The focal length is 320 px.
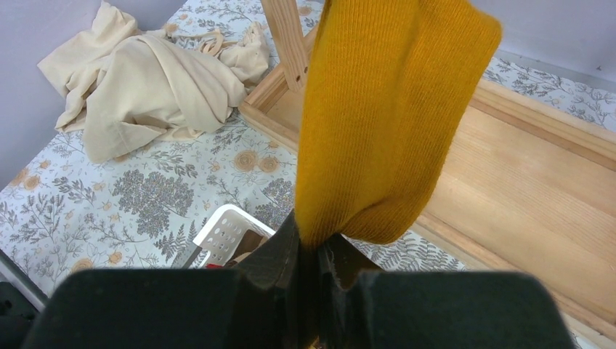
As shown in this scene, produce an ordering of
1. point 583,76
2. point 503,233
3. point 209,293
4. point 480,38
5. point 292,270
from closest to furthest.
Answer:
point 209,293
point 292,270
point 480,38
point 503,233
point 583,76

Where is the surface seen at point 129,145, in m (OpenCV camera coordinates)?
(-0.294, -0.054, 0.505)

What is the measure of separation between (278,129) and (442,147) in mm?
369

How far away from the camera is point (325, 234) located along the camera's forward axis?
10.7 centimetres

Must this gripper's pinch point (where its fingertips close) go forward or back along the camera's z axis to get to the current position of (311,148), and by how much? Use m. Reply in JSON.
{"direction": "back", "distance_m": 0.053}

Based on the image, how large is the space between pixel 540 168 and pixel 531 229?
9.2 cm

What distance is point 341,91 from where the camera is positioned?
9.5 centimetres

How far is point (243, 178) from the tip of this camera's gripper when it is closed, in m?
0.368

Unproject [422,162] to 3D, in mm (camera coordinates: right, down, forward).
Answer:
(41, -6, 115)

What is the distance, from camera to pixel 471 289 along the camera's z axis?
0.107 ft

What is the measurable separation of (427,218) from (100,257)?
1.594 feet

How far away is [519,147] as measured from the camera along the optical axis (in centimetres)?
44.9

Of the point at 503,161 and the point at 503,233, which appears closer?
the point at 503,233

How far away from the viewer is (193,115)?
0.471 meters

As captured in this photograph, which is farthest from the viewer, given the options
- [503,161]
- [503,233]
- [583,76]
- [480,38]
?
[583,76]

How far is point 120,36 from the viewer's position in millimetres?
612

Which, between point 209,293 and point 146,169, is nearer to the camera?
point 209,293

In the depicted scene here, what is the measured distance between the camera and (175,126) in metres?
0.522

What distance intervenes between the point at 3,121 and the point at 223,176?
43.4cm

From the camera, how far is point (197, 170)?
520 millimetres

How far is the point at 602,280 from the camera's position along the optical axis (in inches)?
14.53

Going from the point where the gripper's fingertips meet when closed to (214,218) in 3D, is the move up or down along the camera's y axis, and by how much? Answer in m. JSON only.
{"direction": "down", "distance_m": 0.032}

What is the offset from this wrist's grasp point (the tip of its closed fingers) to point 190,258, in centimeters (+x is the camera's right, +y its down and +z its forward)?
(-14.4, 7.8, 22.7)

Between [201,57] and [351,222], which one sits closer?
[351,222]

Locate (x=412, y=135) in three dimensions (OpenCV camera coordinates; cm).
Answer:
(3.6, -1.5, 11.2)

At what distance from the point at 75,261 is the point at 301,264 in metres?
0.544

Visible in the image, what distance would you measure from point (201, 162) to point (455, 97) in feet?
1.567
